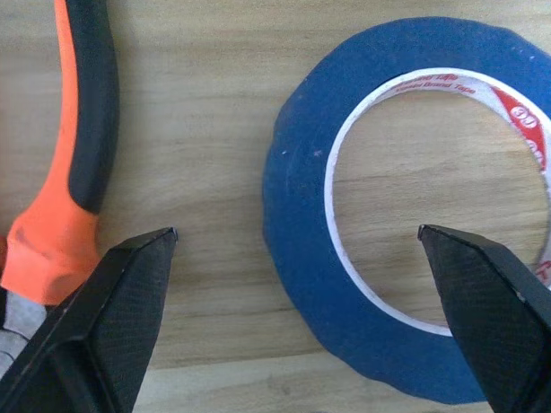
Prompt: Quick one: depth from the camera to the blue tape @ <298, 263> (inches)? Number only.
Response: 3.9

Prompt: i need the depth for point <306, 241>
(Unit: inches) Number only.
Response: 3.9

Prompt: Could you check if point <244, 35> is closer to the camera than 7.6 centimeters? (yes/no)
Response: no

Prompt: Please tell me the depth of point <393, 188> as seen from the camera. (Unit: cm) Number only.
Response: 11.7

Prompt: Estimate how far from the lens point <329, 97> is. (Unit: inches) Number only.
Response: 4.2

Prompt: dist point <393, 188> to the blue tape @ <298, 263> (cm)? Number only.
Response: 4.3

